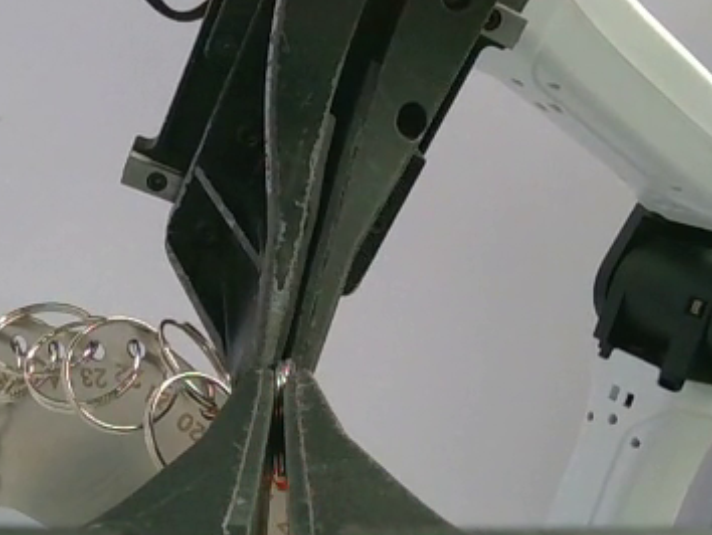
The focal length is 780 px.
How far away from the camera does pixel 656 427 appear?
0.42 metres

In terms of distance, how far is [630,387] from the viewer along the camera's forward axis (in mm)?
436

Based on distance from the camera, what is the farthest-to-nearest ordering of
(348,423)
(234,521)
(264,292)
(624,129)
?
(348,423), (624,129), (264,292), (234,521)

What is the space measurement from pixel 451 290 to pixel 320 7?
59.7 cm

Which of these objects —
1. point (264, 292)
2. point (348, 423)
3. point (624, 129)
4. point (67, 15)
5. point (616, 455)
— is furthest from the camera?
point (348, 423)

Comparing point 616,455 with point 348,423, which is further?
point 348,423

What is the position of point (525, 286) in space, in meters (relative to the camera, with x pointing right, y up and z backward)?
(0.161, -0.019, -0.763)

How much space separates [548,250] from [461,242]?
8.2 cm

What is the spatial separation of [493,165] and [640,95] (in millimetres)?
383

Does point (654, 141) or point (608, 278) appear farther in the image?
point (608, 278)

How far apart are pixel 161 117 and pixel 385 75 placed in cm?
57.9

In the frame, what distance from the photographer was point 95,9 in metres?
0.71

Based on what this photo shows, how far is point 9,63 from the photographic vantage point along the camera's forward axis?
71.4 cm

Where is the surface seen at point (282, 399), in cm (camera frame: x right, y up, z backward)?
(-1.2, -2.2, -12.7)

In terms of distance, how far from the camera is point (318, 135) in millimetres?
178

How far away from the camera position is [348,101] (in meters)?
0.19

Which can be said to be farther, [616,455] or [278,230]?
[616,455]

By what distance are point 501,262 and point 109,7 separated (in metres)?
0.44

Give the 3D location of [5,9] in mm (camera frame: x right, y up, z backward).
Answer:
(-326, 240, -705)

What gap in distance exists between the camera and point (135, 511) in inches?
3.16

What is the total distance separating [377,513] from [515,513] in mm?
775

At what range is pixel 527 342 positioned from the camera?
77.3cm

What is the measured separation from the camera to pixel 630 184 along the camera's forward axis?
407mm
